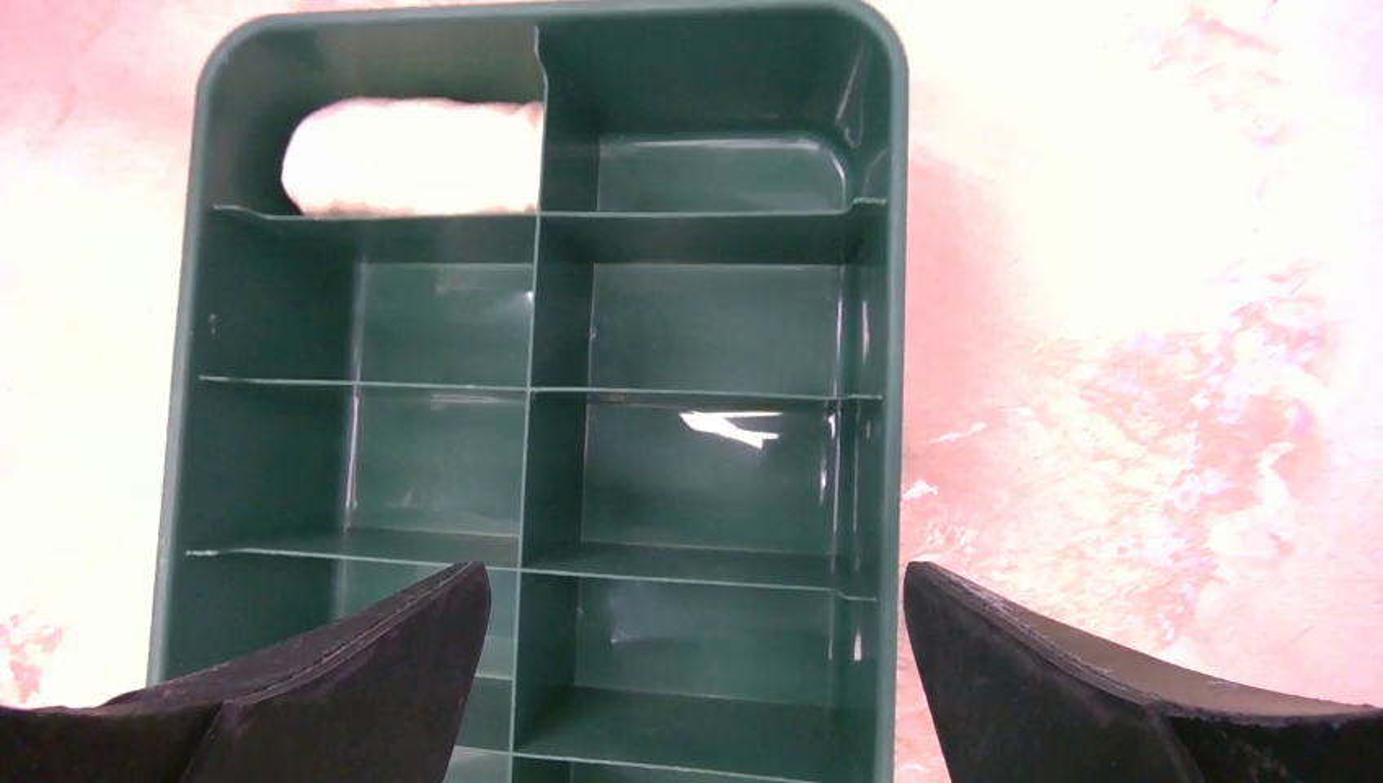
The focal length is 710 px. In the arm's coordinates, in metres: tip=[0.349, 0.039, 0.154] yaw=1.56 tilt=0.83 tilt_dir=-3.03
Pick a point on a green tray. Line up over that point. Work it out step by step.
Green tray: at (568, 392)
Spot straight below the gripper: (740, 519)
Error right in the picture ≈ -0.051 m
Error up in the picture ≈ 0.045 m
Picture right, in the arm's axes = (cos(yaw), sin(yaw)) = (cos(1.56), sin(1.56)) = (0.011, 1.000)
Picture up, in the arm's axes = (-sin(yaw), cos(yaw)) = (-1.000, 0.011)
Move = error right · picture right + error up · picture up = -0.051 · (0.011, 1.000) + 0.045 · (-1.000, 0.011) = (-0.046, -0.051) m
Goal = tip + move = (0.349, 0.039) + (-0.046, -0.051) = (0.303, -0.012) m
Distance to move = √((-0.046)² + (-0.051)²) = 0.069 m
Lined up before the move (within 0.02 m)? 0.069 ≥ 0.02, so no
